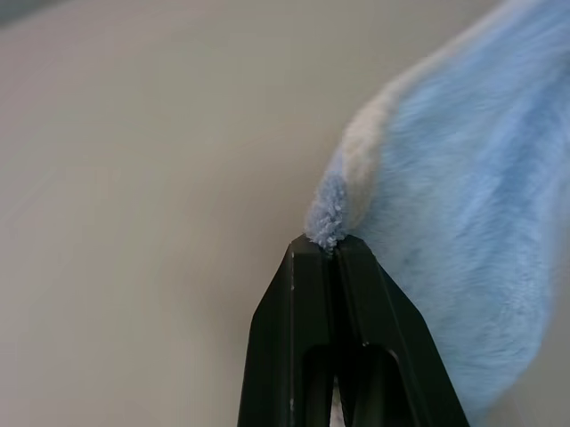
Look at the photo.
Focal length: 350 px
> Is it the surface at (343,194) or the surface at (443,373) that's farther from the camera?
surface at (343,194)
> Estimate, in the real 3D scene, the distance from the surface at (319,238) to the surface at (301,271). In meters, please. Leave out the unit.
0.014
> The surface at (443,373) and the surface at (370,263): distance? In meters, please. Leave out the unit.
0.024
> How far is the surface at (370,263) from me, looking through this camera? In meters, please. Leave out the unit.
0.074
